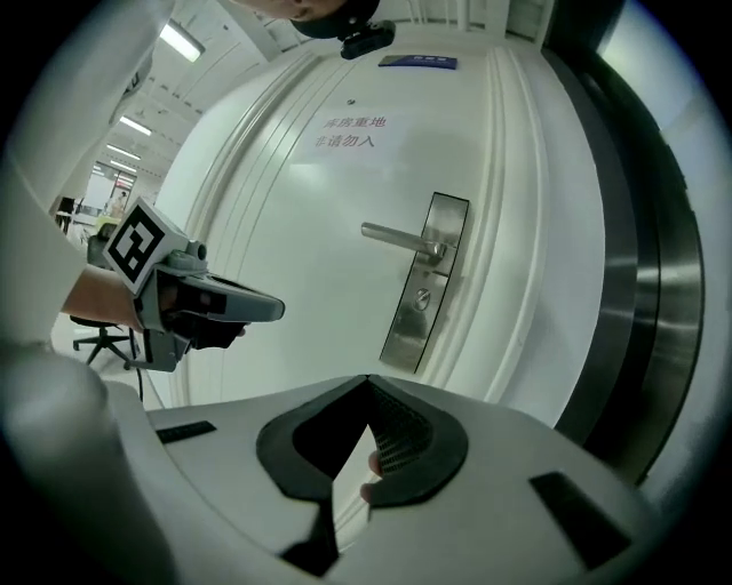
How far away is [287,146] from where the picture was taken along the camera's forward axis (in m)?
0.405

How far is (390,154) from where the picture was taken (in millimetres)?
318

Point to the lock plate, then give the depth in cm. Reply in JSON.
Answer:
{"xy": [423, 286], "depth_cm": 27.1}

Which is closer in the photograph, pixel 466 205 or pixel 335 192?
pixel 466 205

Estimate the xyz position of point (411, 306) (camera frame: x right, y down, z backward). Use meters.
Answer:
(0.070, 0.025, -0.276)

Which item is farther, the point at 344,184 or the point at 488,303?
the point at 344,184

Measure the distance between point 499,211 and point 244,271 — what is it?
0.564 meters

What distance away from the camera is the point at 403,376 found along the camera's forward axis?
26.9 cm

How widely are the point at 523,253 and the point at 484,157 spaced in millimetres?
229

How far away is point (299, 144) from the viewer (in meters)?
0.393

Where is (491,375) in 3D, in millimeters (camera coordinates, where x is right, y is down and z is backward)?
(173, 119, -198)

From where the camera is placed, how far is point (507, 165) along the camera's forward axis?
0.221 meters

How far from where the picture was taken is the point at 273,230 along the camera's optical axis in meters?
0.377

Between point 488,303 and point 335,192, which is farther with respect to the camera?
point 335,192

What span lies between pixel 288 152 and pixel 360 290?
471 millimetres

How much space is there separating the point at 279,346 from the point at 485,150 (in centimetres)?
61.3

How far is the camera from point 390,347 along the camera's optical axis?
0.280 m

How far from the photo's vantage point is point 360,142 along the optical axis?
1.115 feet
